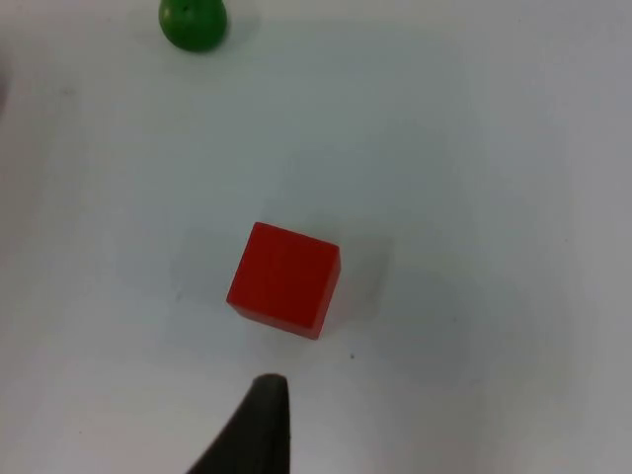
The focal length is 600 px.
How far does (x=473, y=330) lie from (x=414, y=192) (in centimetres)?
9.5

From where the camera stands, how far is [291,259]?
0.327 meters

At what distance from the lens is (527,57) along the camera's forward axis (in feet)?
1.355

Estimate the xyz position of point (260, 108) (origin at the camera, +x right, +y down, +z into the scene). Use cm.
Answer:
(-3.7, -10.0, 41.2)

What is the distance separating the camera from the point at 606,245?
1.217ft

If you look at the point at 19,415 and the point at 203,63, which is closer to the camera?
the point at 19,415

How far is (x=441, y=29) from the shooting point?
1.388 ft

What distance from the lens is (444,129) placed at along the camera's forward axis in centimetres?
40.0

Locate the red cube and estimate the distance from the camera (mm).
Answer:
[283,277], 324 mm

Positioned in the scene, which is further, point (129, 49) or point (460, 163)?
point (129, 49)

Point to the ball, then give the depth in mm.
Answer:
[194,21], 401 mm

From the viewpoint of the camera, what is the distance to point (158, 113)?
1.362 ft

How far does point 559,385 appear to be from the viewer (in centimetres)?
34.8

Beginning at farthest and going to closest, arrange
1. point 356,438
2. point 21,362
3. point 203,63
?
point 203,63, point 21,362, point 356,438

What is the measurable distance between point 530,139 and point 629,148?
6.2 cm

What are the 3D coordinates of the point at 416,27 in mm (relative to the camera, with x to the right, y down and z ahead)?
(71, -159, 425)

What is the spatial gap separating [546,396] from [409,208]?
0.137 m

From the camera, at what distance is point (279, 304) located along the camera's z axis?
1.049 ft

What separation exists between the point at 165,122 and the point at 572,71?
27.7cm
